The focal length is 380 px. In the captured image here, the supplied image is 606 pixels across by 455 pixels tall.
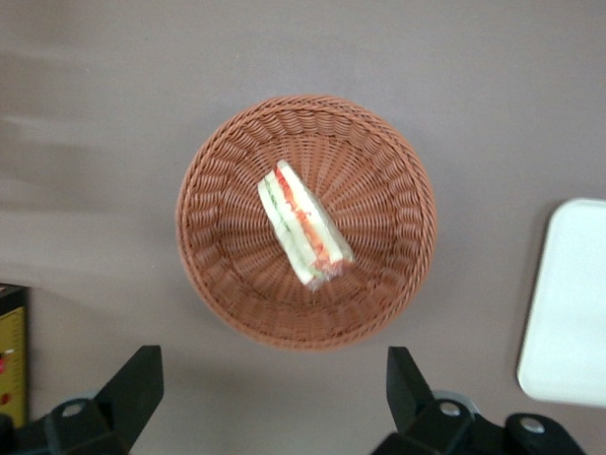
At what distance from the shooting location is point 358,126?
413 mm

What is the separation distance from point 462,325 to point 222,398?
34.2 cm

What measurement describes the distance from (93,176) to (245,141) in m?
0.210

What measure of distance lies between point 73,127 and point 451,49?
46.8cm

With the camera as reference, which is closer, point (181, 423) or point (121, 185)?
point (121, 185)

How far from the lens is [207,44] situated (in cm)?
45.3

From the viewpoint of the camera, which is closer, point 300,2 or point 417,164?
point 417,164

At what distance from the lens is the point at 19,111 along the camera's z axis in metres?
0.477

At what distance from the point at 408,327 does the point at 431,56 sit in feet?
1.104

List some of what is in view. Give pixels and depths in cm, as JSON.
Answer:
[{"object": "sandwich", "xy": [303, 226], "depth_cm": 38.2}, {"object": "basket", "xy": [210, 255], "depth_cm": 47.0}, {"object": "tray", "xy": [579, 303], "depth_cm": 48.3}]

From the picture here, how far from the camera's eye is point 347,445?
53.4 cm

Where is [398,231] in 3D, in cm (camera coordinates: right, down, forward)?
(11.6, 0.5, 46.2)

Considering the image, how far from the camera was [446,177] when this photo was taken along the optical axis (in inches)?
18.36

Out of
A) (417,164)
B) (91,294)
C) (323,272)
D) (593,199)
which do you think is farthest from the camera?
(91,294)

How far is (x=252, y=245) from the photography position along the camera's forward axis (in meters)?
0.480

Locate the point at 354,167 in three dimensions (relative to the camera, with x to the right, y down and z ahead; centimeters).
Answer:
(6.1, -7.1, 45.3)

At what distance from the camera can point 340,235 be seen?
403mm

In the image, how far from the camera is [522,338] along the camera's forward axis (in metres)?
0.496
